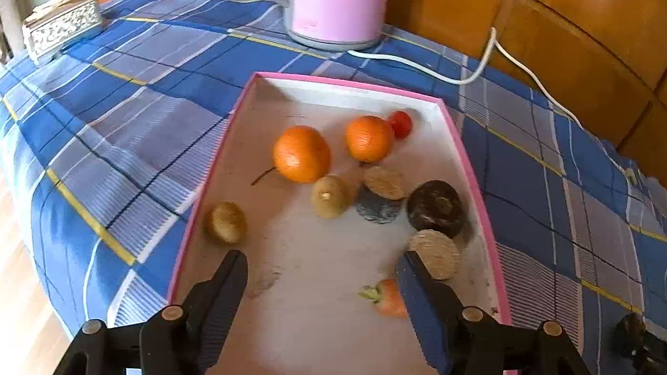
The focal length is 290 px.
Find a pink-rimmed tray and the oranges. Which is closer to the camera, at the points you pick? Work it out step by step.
Pink-rimmed tray: pixel (458, 150), depth ~ 22.5 cm
Oranges: pixel (302, 154), depth ~ 19.2 cm
Depths: 19.2 < 22.5
Answer: oranges
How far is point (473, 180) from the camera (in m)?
0.203
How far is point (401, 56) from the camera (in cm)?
38.7
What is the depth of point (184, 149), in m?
0.230
